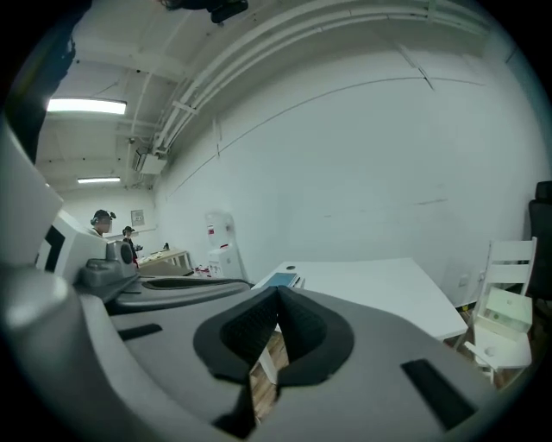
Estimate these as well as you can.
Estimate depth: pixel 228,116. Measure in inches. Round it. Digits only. 58
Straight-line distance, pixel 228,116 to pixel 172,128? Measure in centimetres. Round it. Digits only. 102
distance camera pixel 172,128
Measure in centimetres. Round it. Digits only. 151
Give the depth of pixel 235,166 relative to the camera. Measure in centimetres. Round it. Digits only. 147
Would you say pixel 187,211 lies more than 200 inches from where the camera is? no
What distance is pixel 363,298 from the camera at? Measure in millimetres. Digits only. 424
